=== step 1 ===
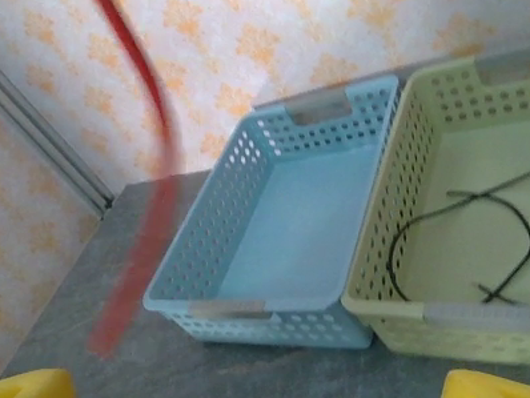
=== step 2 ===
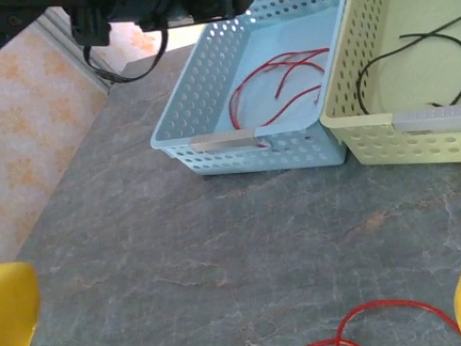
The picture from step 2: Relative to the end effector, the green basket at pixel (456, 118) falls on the right.
